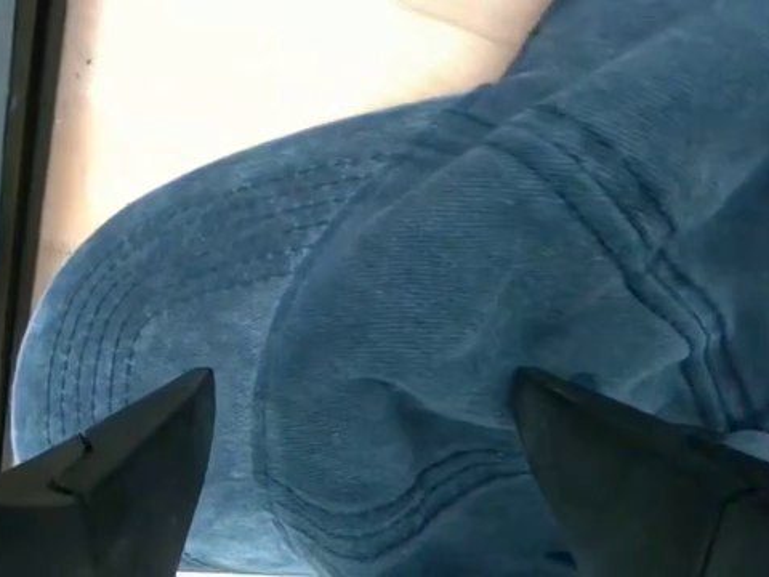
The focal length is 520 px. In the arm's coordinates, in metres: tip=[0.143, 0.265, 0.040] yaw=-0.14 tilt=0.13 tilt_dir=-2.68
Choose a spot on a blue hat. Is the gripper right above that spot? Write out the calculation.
Blue hat: at (470, 305)
Where the gripper would land: (361, 375)
Offset right in the picture: about 0.022 m
Offset up in the picture: about 0.017 m
Picture right, in the arm's axes = (cos(yaw), sin(yaw)) = (cos(-0.14), sin(-0.14)) = (0.990, -0.140)
Picture up, in the arm's axes = (-sin(yaw), cos(yaw)) = (0.140, 0.990)
Move = offset right * picture right + offset up * picture up = 0.022 * (0.990, -0.140) + 0.017 * (0.140, 0.990) = (0.024, 0.014) m
New position = tip + move = (0.143, 0.265) + (0.024, 0.014) = (0.167, 0.279) m
Length of the move = sqrt(0.024^2 + 0.014^2) = 0.028 m
Lined up (within 0.02 m)? 0.028 >= 0.02, so no
